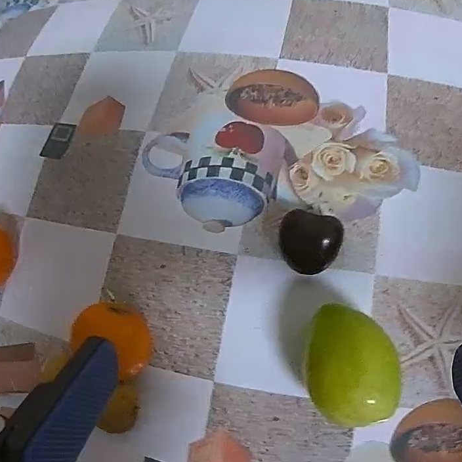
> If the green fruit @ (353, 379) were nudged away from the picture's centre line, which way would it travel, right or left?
Right
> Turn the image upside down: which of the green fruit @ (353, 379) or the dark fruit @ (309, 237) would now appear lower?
The dark fruit
